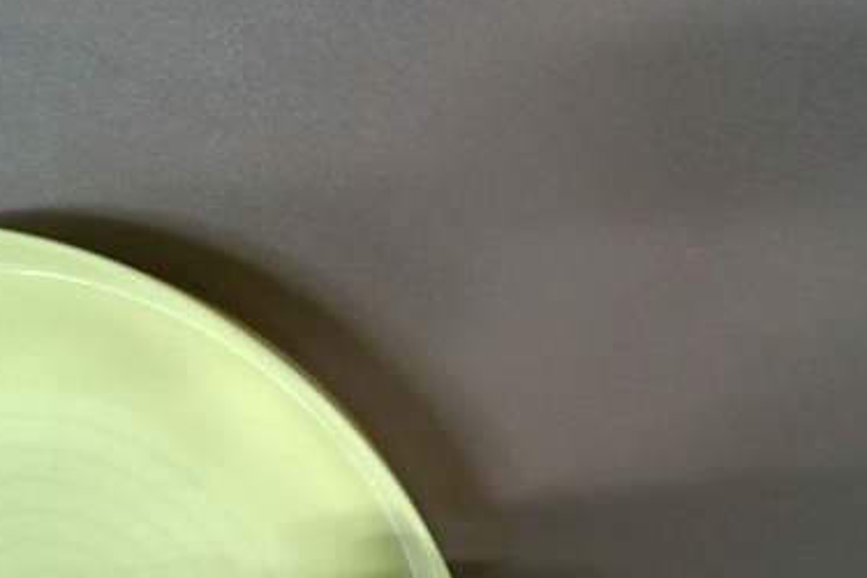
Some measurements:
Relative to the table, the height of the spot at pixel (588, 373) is 0.0 inches.
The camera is 5.9 inches above the table.
